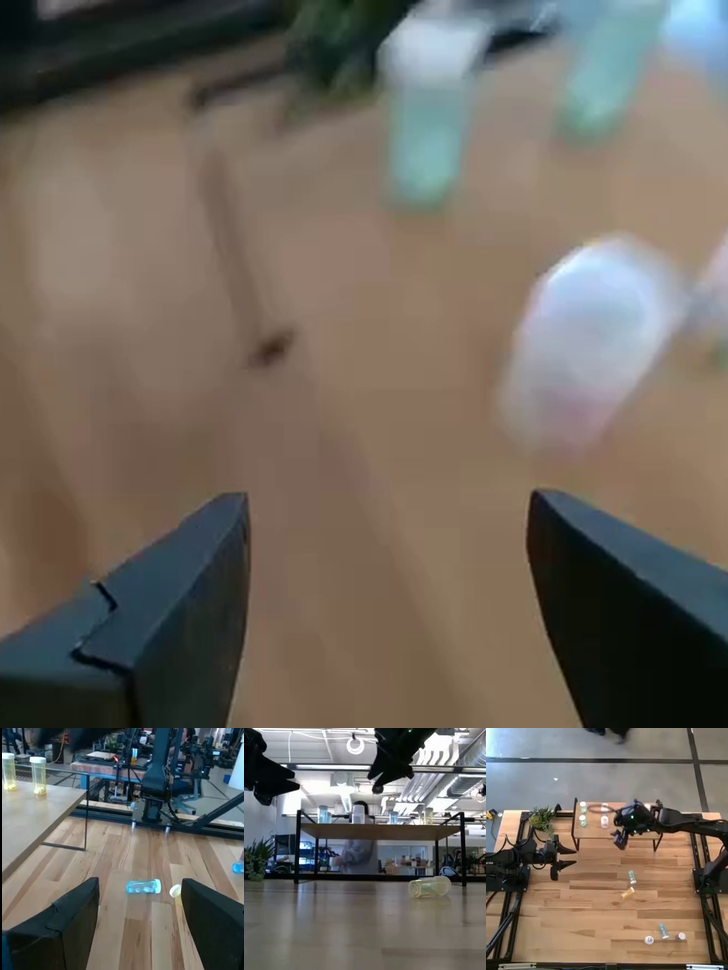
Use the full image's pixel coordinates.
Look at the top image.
Tell me how far the end effector's fingertips are from the white bottles at [583, 337].
Options: 162 mm | 24 mm | 45 mm | 86 mm
-> 86 mm
